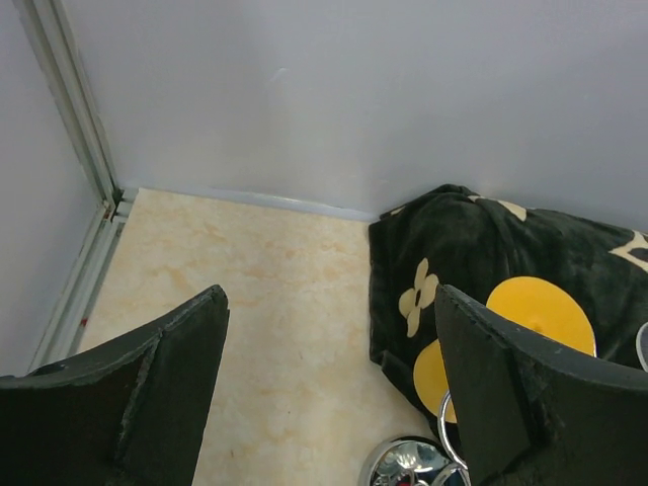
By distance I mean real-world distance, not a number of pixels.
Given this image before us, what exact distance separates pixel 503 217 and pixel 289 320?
1.108 feet

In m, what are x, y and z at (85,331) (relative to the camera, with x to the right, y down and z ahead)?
(-0.320, 0.115, 0.514)

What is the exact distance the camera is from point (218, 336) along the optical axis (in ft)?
0.447

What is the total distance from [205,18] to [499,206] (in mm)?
453

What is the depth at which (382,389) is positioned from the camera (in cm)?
56.0

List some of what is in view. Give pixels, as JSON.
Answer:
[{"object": "yellow glass", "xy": [537, 314]}]

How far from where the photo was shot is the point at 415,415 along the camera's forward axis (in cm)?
54.9

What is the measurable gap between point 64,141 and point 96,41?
141 mm

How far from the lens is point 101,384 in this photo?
0.068 metres

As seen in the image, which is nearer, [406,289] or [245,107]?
[245,107]

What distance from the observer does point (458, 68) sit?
491 millimetres

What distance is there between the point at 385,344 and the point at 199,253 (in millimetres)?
314

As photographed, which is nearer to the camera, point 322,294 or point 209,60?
point 209,60

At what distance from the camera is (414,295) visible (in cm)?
58.7

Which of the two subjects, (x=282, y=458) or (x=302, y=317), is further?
(x=302, y=317)

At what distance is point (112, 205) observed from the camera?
0.644 meters

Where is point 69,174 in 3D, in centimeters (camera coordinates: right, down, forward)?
(-36.0, -9.5, 54.2)

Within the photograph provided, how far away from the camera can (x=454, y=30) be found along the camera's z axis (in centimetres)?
45.2
